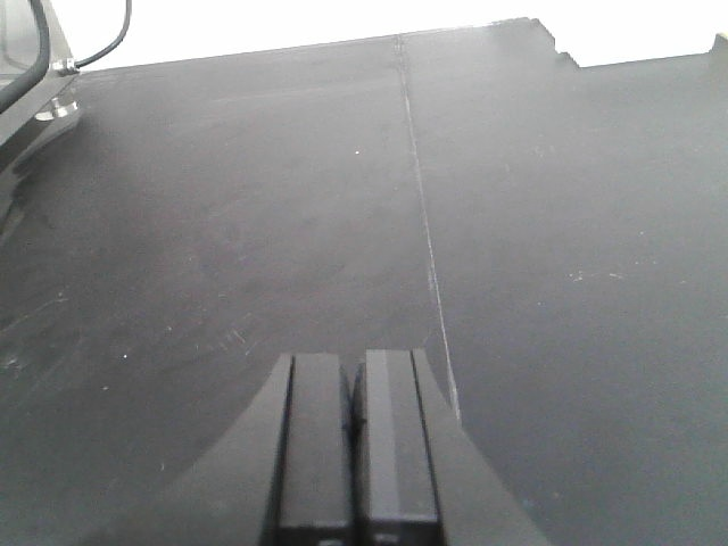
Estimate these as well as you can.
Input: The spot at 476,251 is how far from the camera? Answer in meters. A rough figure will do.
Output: 0.35
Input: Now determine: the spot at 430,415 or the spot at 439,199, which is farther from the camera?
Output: spot at 439,199
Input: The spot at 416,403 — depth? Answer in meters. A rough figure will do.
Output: 0.09
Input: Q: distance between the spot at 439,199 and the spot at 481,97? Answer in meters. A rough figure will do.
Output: 0.19
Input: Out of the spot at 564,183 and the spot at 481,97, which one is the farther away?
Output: spot at 481,97
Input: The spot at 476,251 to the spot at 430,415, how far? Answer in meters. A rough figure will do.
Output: 0.28
